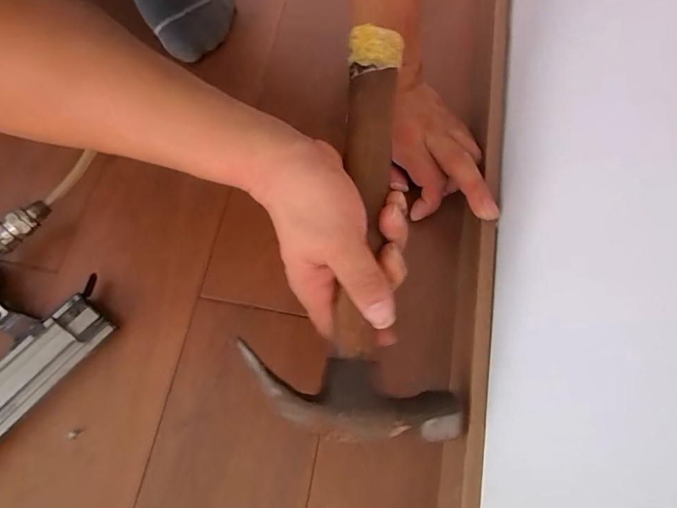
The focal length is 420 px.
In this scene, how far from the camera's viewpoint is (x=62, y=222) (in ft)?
1.302

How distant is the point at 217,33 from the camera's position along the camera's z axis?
0.452 meters

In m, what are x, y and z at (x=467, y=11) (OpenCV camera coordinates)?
(0.146, -0.275, 0.481)

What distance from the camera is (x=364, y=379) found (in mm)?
268

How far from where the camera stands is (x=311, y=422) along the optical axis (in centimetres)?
25.6

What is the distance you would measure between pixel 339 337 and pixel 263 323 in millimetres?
99

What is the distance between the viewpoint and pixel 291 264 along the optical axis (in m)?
0.272

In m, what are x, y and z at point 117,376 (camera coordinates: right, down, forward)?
(-0.175, 0.097, 0.341)

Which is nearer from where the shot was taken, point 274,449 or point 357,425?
point 357,425

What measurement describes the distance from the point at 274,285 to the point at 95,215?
179 mm

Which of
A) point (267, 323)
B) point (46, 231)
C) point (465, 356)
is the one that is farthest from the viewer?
point (46, 231)

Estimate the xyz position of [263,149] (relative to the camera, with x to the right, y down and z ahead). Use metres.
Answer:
(-0.043, -0.060, 0.247)

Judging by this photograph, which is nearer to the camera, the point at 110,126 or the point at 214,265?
the point at 110,126

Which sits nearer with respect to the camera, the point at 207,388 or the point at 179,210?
the point at 207,388

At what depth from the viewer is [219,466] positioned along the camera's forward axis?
0.323 m

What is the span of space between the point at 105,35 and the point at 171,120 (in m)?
0.062

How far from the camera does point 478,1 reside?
18.91 inches

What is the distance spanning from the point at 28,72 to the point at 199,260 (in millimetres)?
187

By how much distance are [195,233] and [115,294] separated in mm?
84

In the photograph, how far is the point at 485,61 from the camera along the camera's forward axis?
0.443m

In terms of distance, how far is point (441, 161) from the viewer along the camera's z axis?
34.8cm

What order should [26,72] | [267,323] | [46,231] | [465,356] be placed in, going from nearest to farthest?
1. [26,72]
2. [465,356]
3. [267,323]
4. [46,231]
